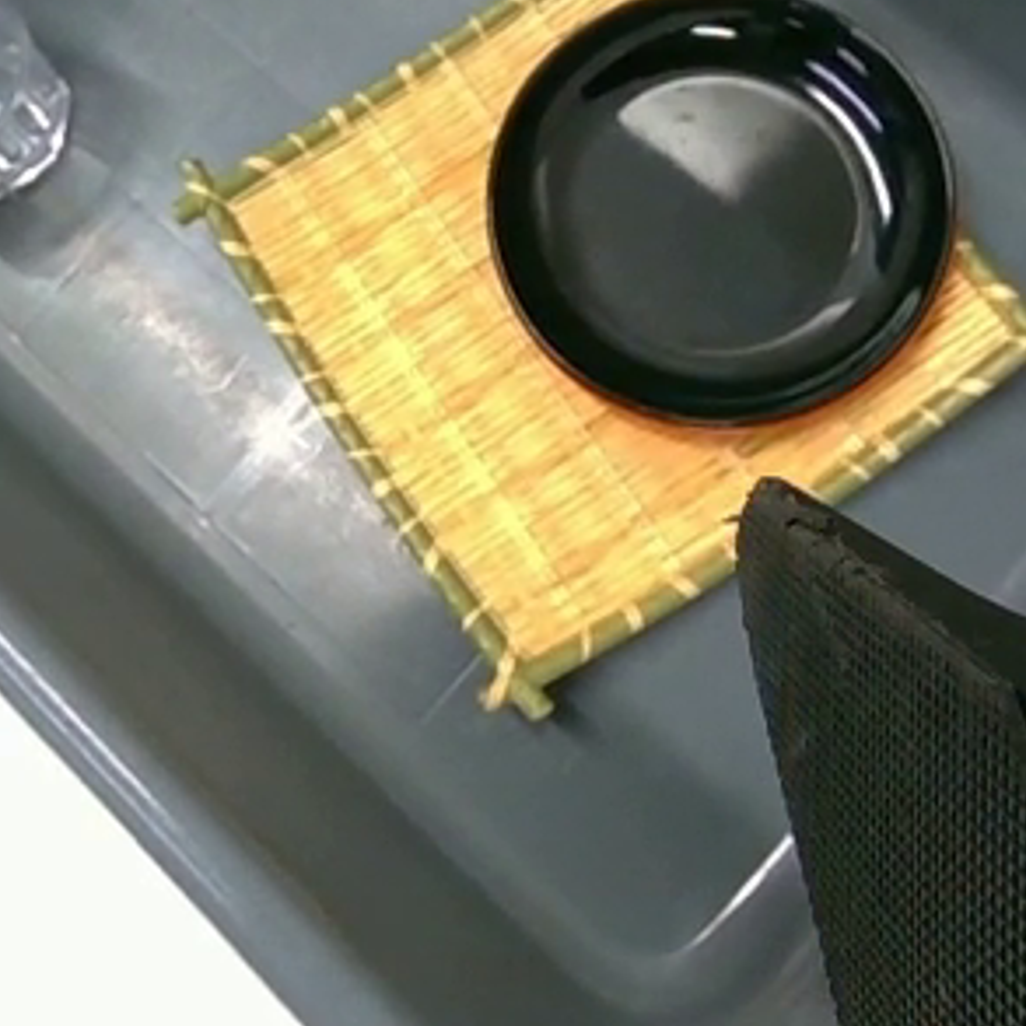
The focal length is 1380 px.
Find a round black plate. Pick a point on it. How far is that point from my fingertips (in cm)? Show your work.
Where the fingertips would meet: at (337, 503), depth ≈ 14.9 cm
Round black plate: at (723, 176), depth ≈ 46.9 cm
Ahead = object depth - fingertip depth = 46.9 - 14.9 = 32.0 cm
Right of the fingertips ≈ 11.9 cm
Down from the fingertips ≈ -7.0 cm
Straight-line distance = √(ahead² + right² + down²) = √(32.0² + 11.9² + (-7.0)²) = 34.9 cm
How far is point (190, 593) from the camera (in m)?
0.47
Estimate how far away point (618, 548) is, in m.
0.46
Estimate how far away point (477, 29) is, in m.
0.50
